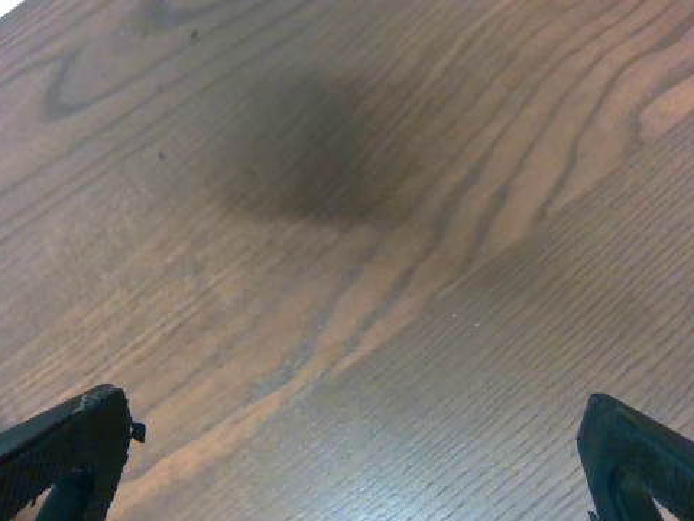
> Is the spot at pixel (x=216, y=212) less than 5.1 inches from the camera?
Nope
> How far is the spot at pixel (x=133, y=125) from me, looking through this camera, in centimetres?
Approximately 30.9 centimetres
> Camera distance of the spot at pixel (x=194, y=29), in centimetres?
Approximately 31.6 centimetres
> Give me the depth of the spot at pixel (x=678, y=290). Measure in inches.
Approximately 9.7 inches
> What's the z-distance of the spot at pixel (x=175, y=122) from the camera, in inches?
Approximately 12.0 inches
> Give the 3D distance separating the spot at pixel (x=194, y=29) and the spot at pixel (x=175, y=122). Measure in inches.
Approximately 2.7 inches
